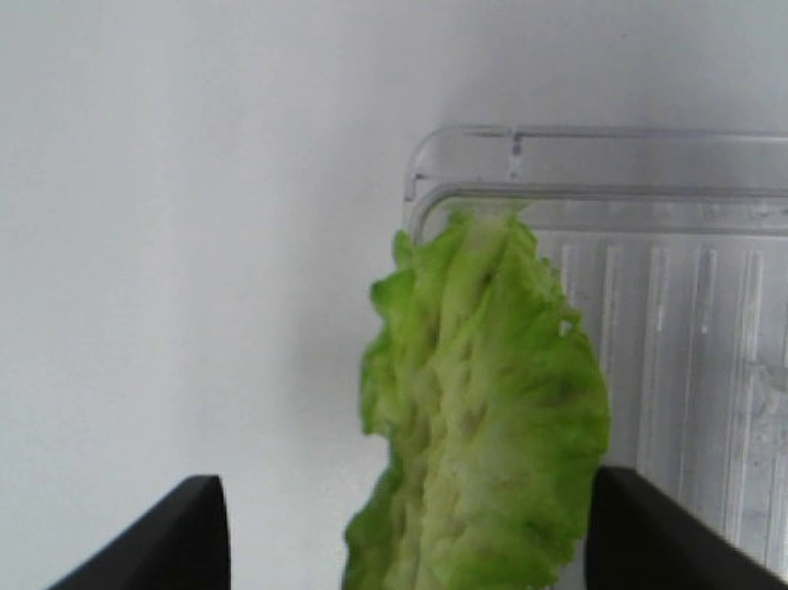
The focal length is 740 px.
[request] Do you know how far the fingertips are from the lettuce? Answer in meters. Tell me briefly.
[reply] Straight-line range from the fingertips to the lettuce: 0.032 metres.
